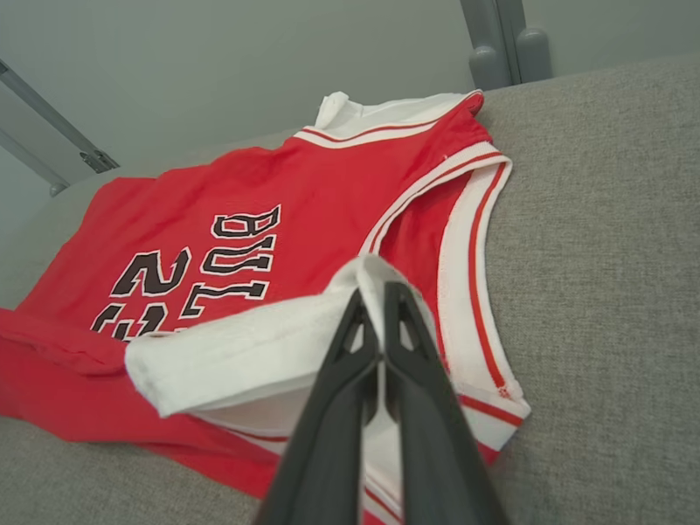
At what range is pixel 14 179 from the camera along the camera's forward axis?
0.972 metres

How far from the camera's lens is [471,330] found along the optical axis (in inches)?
6.97

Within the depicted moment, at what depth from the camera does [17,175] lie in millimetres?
978

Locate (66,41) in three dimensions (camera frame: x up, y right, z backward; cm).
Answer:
(41.6, -53.1, -81.3)

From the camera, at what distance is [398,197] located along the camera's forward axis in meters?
0.246

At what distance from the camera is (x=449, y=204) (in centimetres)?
23.1

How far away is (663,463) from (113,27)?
92.5 cm

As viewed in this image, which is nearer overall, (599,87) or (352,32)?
(599,87)

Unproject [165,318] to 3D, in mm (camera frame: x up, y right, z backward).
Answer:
(-36, -117, -280)

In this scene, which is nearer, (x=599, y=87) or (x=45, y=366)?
(x=599, y=87)

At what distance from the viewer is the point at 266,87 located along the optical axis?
73.8 cm

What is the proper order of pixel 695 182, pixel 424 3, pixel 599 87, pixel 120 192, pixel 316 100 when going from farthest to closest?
pixel 316 100
pixel 424 3
pixel 120 192
pixel 599 87
pixel 695 182

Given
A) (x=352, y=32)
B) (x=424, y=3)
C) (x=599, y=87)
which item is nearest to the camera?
(x=599, y=87)

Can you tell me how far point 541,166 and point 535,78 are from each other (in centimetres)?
41.2

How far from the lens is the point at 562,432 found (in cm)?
14.7

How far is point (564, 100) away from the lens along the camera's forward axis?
9.96 inches

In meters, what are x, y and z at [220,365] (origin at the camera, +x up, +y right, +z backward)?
(-0.031, -0.038, -0.131)

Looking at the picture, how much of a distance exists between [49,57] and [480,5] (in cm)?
84.4

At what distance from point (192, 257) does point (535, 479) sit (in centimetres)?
24.9

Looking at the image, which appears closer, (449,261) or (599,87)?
(449,261)

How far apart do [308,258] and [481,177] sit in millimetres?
106

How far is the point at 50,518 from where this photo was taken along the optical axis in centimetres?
23.9

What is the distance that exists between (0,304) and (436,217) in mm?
459
